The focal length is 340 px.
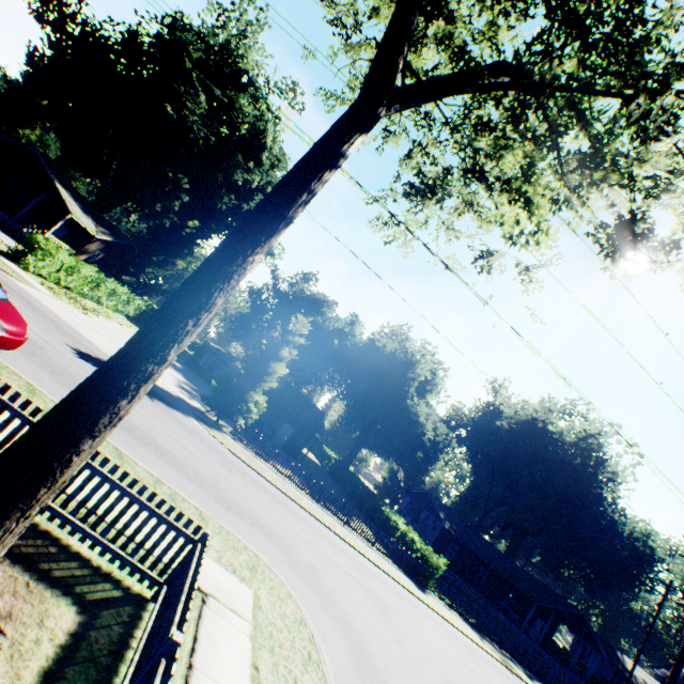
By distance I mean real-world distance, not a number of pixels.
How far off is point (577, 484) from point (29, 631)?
66322mm

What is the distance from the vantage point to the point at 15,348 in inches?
371

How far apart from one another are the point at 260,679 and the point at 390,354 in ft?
131

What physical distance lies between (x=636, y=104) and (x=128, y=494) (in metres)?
11.0

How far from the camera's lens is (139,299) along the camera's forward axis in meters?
38.7

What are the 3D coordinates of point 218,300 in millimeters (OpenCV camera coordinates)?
(-1582, -527, 4383)

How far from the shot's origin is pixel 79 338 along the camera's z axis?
1620 centimetres

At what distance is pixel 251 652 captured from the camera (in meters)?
6.14

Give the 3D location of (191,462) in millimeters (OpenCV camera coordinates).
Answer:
(-5560, 4452, 12664)

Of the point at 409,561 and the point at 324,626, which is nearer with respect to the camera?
the point at 324,626

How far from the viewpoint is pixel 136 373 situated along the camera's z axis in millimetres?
3916

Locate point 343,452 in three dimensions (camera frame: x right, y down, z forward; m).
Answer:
(0.35, 23.91, 73.94)

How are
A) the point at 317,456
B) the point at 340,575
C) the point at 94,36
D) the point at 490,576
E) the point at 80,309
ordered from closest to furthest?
the point at 340,575 < the point at 80,309 < the point at 94,36 < the point at 490,576 < the point at 317,456

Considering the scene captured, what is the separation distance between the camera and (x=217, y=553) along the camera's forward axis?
822 cm

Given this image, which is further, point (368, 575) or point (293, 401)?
point (293, 401)

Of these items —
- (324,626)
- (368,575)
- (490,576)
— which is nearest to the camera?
(324,626)

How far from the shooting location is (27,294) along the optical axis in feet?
53.4

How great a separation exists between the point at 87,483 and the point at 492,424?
2634 inches

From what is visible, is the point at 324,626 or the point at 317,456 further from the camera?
the point at 317,456

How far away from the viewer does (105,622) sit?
4.75 meters

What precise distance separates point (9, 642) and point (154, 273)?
146ft

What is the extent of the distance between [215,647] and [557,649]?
53705 mm

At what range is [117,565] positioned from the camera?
579cm
